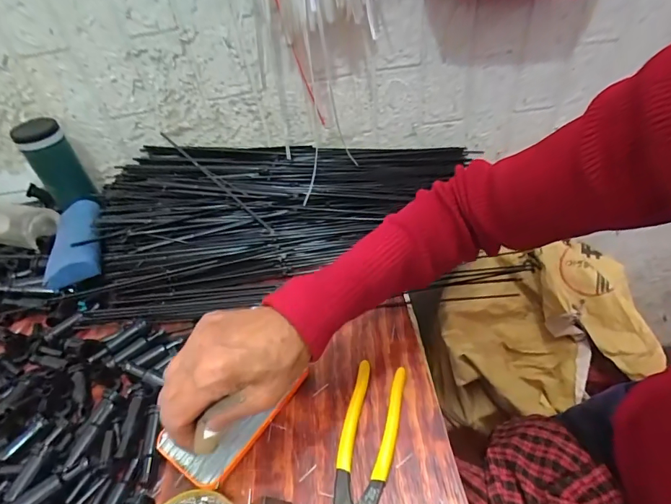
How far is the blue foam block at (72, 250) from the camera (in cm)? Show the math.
Edge pixels: (72, 203), (72, 285)
Actual size ≈ 11.5 cm
Size in the image = 285 − 203 = 82 px
Focal length ≈ 410 px
Distance = focal length × actual size ÷ size in the image = 410 × 11.5 ÷ 82 = 57.5 cm
